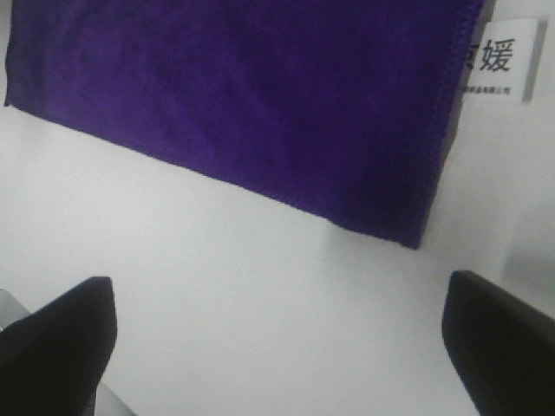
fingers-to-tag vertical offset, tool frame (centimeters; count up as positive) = +6.1
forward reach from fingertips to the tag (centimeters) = 3.3
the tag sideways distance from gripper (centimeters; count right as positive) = +6.6
